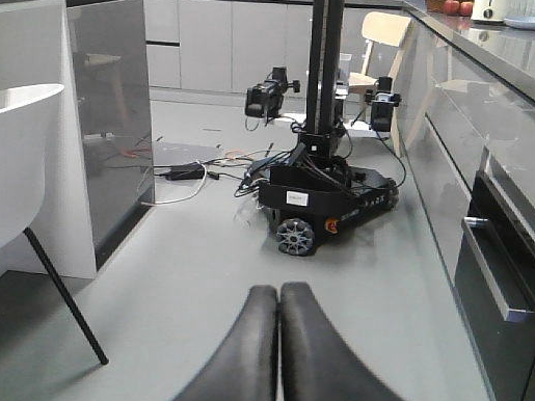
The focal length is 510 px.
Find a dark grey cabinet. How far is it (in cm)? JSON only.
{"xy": [107, 119], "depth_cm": 176.9}
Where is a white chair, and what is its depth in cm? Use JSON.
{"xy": [4, 162], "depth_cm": 95.9}
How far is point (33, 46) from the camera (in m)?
1.40
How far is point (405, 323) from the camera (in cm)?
161.3
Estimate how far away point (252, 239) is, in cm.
207.5
